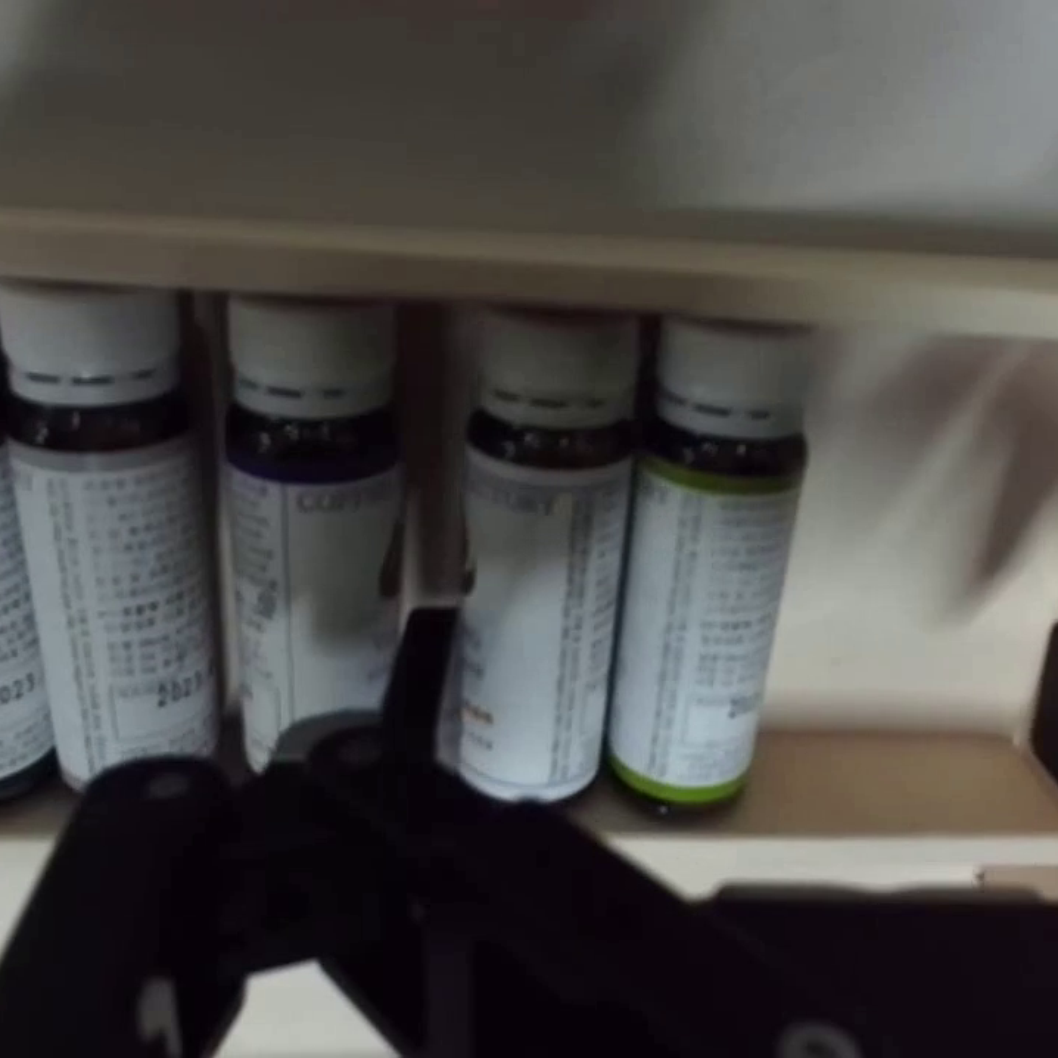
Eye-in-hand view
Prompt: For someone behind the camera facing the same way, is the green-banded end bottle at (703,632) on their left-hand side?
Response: no

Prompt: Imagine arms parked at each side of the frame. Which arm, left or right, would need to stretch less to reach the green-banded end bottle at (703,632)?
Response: right

